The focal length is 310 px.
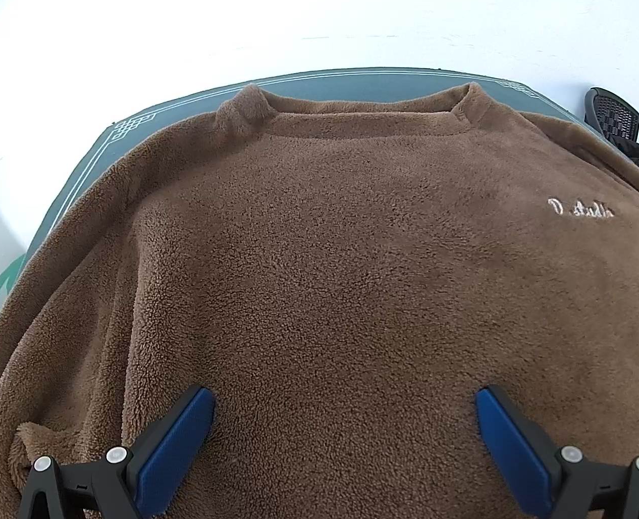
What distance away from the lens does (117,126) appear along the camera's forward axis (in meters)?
0.32

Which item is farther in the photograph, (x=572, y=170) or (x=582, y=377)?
(x=572, y=170)

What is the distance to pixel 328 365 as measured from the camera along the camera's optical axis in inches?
4.18

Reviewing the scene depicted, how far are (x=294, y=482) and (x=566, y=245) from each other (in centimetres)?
18.4

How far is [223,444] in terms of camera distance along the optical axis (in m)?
0.09

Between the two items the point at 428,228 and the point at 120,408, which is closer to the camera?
the point at 120,408

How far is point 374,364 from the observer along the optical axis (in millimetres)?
106

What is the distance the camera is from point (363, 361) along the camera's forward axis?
0.350ft

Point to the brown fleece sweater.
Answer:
(350,267)

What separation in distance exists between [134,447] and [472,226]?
0.571 feet

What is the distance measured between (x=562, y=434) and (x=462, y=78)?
539mm

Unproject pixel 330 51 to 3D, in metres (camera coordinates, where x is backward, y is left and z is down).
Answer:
(-0.431, -0.010, -0.344)

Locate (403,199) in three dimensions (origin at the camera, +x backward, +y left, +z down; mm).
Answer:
(-166, -46, -34)

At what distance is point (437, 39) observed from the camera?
0.42m

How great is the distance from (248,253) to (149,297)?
0.164ft

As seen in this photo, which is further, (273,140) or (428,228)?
(273,140)

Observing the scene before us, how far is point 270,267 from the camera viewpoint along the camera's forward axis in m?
0.14

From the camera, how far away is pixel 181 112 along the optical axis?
309mm
